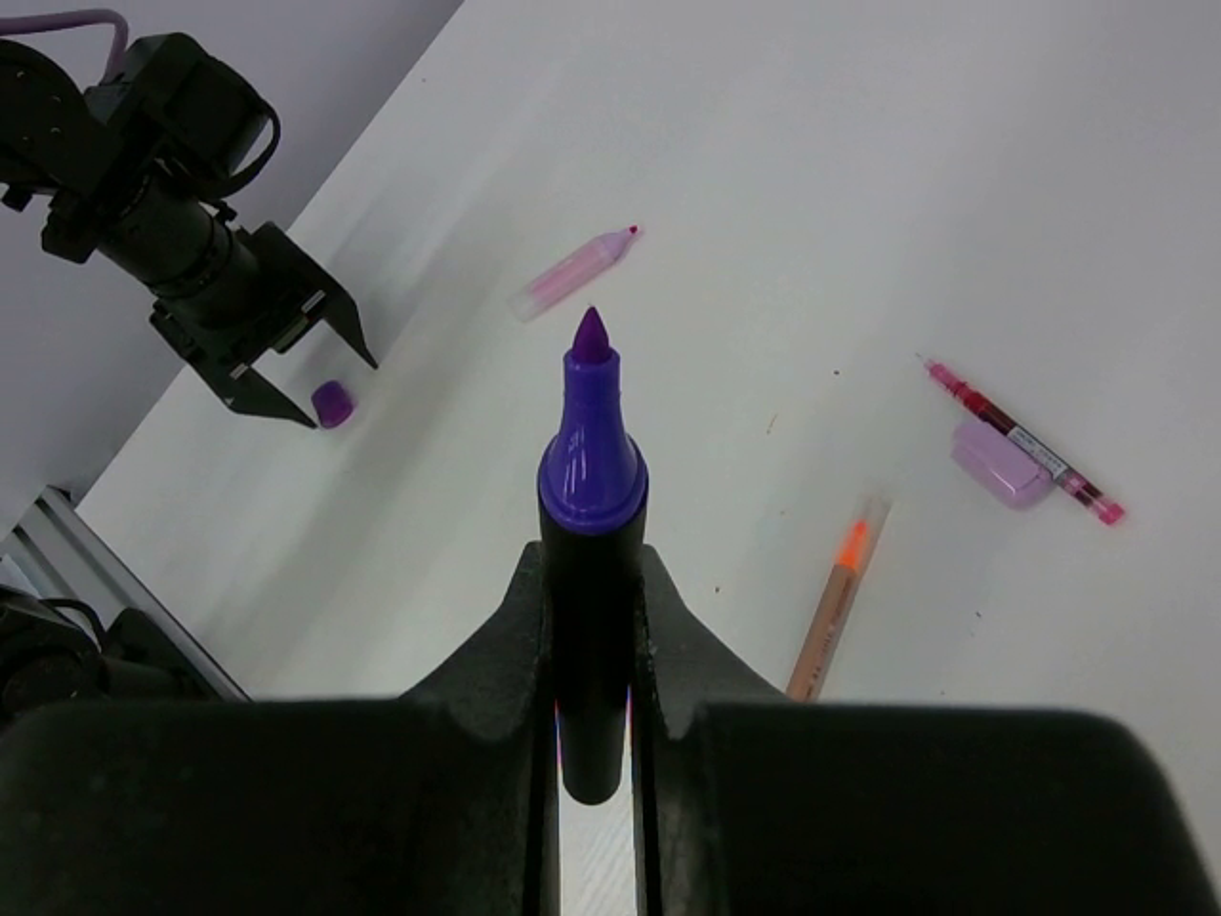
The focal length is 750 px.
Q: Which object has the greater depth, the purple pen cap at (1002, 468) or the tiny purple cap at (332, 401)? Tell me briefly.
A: The tiny purple cap is further away.
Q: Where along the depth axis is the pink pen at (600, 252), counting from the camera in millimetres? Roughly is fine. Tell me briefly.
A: It's about 509 millimeters away.
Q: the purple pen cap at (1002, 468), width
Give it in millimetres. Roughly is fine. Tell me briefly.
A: About 22 millimeters across.
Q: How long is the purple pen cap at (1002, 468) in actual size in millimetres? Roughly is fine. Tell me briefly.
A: Around 47 millimeters long.
